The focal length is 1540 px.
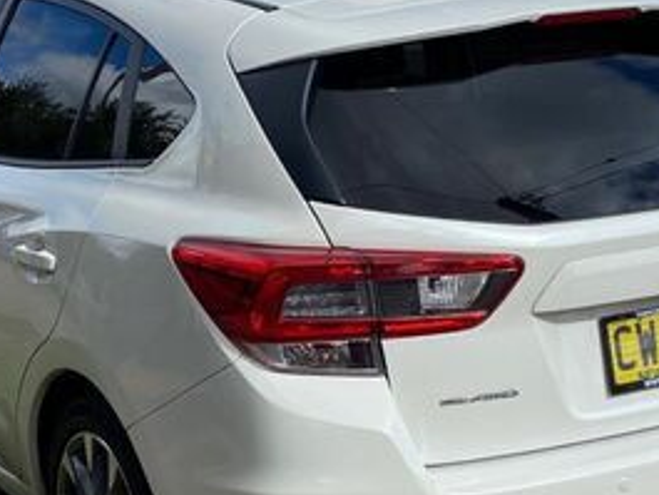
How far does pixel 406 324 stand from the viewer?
110 inches

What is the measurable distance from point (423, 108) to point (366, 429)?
65cm

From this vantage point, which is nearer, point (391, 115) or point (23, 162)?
point (391, 115)

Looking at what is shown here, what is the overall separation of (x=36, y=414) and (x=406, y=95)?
48.0 inches

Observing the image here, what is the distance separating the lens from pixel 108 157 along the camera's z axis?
341 centimetres

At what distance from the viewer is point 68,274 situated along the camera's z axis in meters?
3.33

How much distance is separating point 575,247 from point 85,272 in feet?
3.45

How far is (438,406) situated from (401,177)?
1.42 feet

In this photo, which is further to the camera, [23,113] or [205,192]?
[23,113]

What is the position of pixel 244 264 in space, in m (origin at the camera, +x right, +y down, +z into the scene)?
(-0.15, 0.03, 2.81)

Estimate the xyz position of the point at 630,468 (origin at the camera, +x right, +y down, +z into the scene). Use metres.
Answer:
(0.58, 0.42, 2.94)

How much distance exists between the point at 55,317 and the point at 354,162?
34.0 inches

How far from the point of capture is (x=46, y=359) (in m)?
3.44

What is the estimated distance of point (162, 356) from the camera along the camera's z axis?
2971mm

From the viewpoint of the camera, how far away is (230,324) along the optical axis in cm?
284

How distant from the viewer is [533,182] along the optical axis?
2.94 m

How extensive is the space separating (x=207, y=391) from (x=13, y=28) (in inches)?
63.6

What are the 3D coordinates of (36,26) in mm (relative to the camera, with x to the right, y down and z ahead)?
(-760, -573, 3990)

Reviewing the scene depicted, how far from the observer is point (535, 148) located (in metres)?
3.00

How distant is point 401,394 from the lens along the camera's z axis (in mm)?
2802
